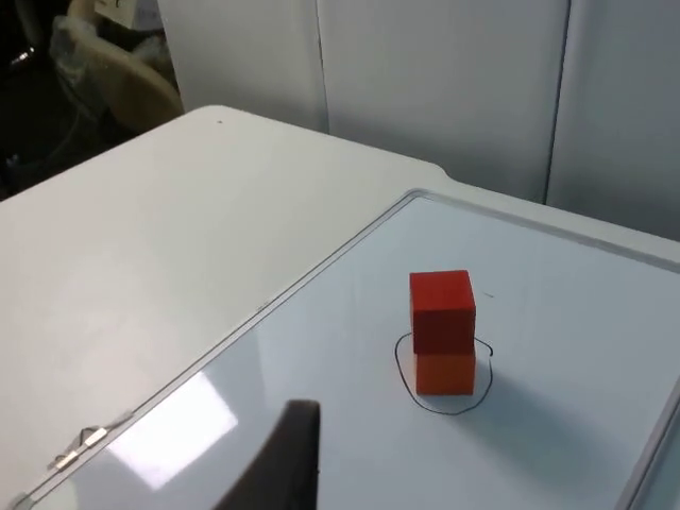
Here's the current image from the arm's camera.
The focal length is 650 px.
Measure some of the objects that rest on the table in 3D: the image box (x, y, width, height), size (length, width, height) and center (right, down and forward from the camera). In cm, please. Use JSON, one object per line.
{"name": "orange cube", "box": [415, 352, 61, 43], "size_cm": [4.9, 0.7, 4.6], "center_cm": [8.9, 10.8, 55.1]}

